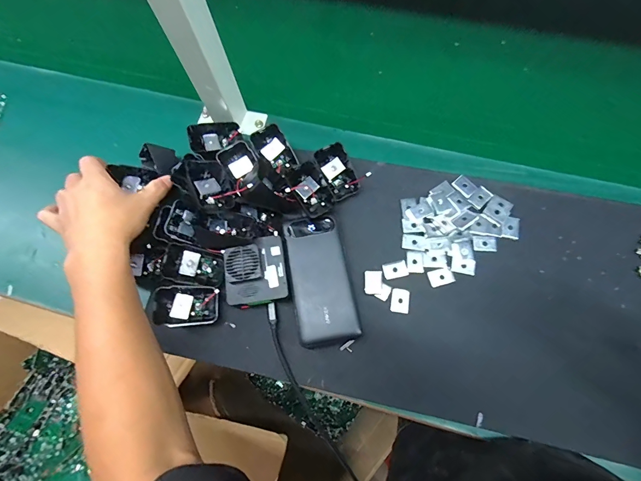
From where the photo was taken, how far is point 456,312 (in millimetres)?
405

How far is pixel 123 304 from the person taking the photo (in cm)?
29.9

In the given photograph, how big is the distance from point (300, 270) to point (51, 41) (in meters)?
0.59

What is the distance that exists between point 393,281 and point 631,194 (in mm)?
334

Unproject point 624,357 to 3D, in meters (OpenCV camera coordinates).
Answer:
(0.349, 0.135, 0.385)

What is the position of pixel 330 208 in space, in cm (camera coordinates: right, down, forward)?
(1.3, -4.1, 42.6)

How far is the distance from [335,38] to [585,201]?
0.47 metres

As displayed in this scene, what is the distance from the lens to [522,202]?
433 mm

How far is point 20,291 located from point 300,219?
1.267 ft

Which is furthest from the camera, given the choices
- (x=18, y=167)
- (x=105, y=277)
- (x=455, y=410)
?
(x=18, y=167)

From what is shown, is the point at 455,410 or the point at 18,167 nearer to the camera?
the point at 455,410

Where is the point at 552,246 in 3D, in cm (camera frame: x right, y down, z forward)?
(28.9, 0.7, 41.8)

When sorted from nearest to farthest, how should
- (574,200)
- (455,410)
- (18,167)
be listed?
(455,410) → (574,200) → (18,167)

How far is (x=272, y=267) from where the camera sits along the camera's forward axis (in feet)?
1.30

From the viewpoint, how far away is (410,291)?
41.1 cm

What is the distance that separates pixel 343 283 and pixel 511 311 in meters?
0.21

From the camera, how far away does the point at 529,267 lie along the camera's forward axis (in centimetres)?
41.2

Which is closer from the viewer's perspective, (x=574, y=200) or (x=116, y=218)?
(x=116, y=218)

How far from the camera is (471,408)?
0.37 meters

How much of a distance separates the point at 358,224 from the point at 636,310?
342 mm

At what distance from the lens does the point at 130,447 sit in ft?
0.82

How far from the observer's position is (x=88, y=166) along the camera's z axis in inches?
14.48

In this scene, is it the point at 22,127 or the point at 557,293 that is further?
the point at 22,127
